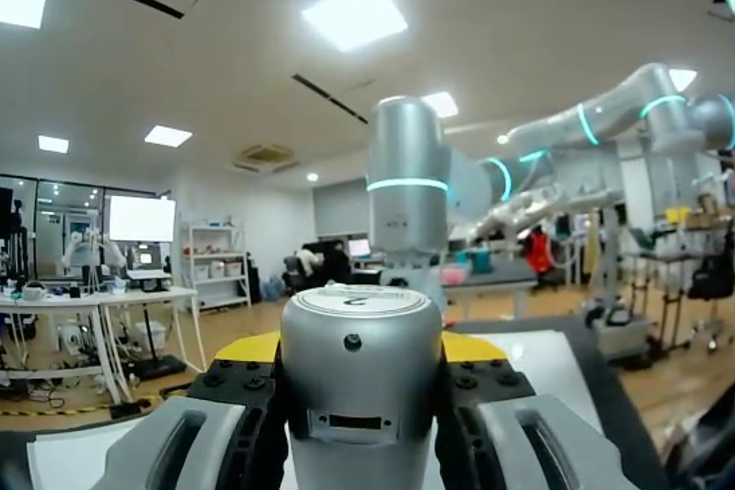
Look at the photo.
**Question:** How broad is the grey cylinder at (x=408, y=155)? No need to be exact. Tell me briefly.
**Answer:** It's about 9 cm across.

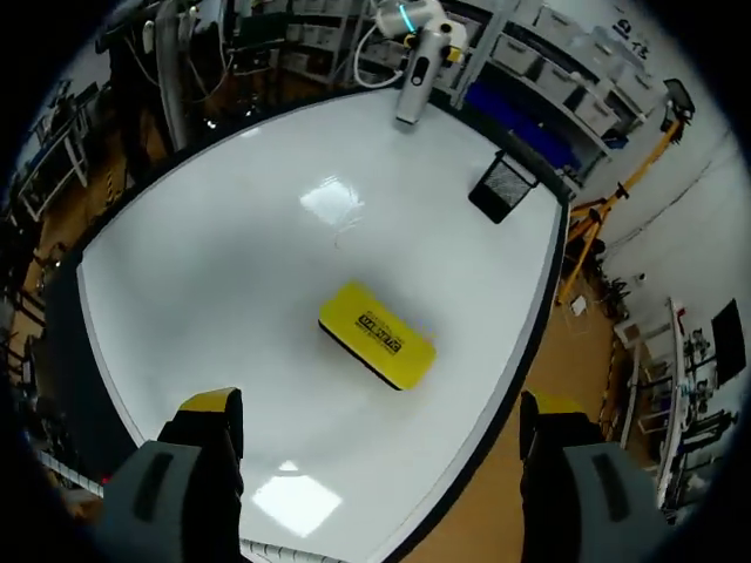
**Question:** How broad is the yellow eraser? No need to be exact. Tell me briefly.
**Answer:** It's about 5 cm across.

